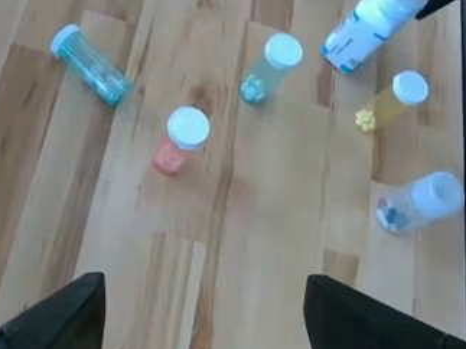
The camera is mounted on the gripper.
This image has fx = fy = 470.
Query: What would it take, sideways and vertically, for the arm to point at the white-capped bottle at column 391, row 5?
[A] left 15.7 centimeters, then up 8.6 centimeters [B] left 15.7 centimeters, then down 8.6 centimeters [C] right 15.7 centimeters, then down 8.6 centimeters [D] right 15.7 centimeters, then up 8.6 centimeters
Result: D
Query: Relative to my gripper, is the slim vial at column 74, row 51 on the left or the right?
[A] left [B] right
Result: A
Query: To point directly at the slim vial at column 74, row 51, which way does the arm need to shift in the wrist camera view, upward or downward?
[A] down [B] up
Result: B
